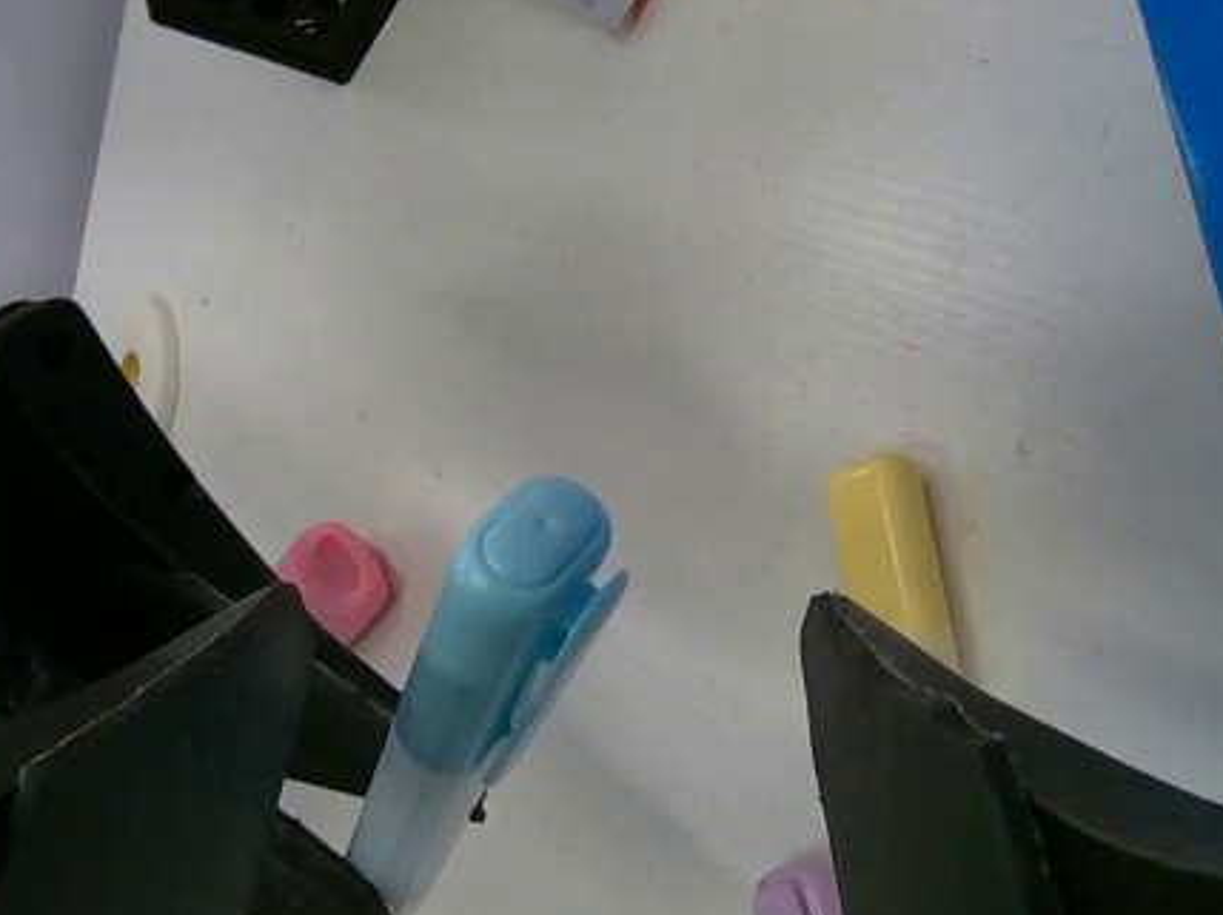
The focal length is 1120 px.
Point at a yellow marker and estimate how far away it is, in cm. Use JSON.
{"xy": [890, 571], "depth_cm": 24.9}
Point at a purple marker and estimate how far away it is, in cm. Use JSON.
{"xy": [793, 899], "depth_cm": 26.5}
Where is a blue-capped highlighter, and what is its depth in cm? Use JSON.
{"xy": [523, 608], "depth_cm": 14.0}
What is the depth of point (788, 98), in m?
0.305
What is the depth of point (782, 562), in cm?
29.5
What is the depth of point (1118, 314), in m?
0.232
